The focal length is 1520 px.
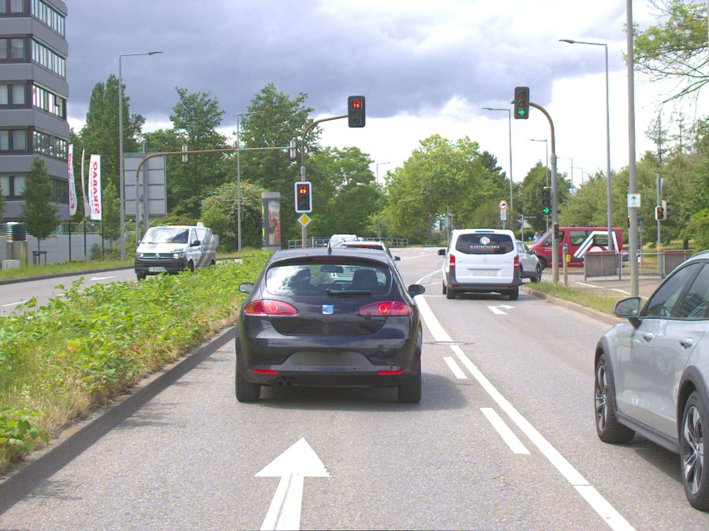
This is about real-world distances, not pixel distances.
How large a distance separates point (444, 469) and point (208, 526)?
257cm

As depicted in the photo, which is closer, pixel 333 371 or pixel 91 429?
pixel 91 429

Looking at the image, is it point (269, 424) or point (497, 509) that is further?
point (269, 424)

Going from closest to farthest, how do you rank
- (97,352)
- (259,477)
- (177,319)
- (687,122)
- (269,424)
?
(259,477)
(269,424)
(97,352)
(177,319)
(687,122)

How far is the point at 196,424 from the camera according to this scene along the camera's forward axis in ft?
41.4

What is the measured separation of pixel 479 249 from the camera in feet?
127

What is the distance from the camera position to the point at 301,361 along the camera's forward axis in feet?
43.1

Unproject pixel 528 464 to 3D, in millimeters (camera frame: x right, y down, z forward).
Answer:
(1204, 1368, 10485)

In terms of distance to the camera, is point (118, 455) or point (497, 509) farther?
point (118, 455)

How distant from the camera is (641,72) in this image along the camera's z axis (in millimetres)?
34054

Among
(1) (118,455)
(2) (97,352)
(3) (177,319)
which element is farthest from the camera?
(3) (177,319)

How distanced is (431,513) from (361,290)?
5.34 m

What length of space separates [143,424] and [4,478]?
4044 millimetres

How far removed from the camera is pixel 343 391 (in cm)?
1327

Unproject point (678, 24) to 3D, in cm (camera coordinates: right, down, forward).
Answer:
(798, -592, 3738)

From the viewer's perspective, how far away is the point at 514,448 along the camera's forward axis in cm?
1121

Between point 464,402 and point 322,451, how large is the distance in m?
3.54

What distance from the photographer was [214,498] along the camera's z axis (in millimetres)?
8980

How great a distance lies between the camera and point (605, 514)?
8.56 metres

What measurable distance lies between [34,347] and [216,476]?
3.93m

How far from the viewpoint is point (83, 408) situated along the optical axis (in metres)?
11.4

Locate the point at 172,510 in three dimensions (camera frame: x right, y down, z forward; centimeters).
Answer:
(-103, 138, 858)

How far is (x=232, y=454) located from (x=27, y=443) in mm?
2170
